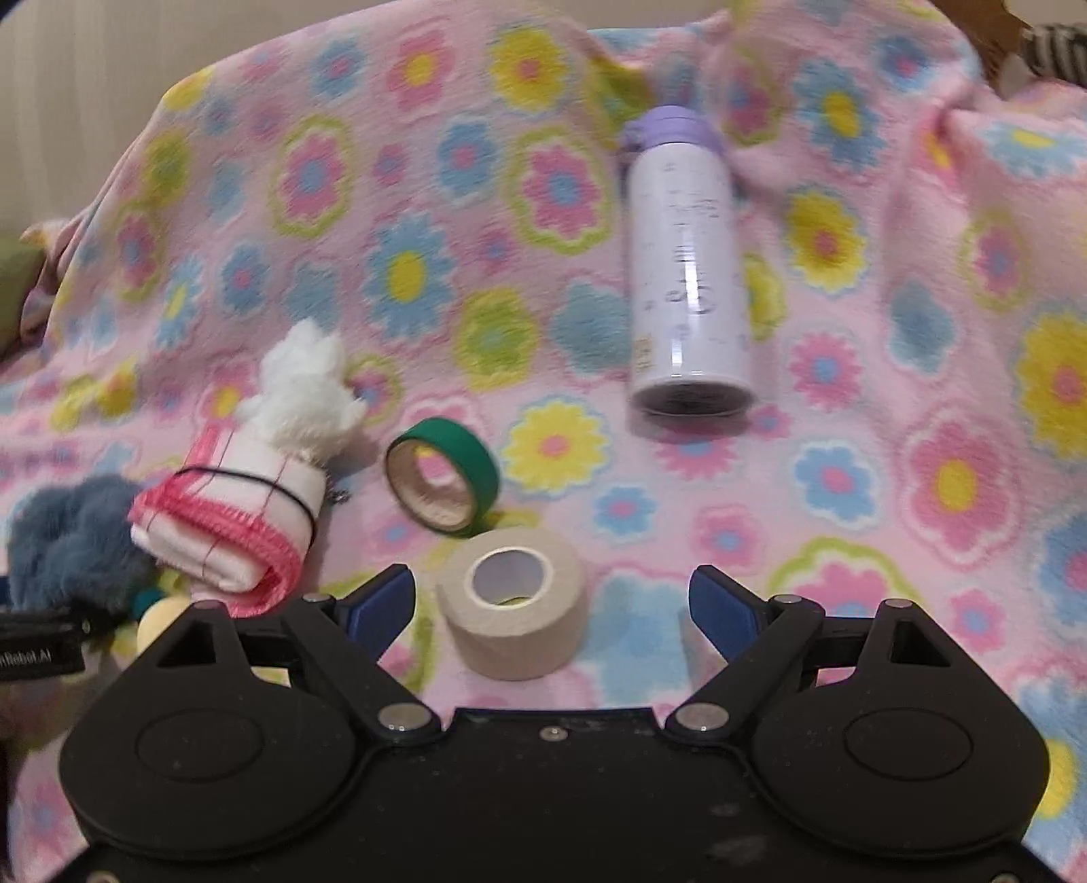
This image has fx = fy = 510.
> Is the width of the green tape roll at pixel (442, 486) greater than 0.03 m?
yes
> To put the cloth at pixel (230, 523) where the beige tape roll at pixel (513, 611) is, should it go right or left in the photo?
right
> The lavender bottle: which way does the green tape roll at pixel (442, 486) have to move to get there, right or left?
right
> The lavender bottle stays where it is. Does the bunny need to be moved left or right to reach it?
right
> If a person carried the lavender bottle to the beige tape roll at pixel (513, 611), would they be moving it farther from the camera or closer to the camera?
closer
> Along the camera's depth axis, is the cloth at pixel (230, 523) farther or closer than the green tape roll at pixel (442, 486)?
closer
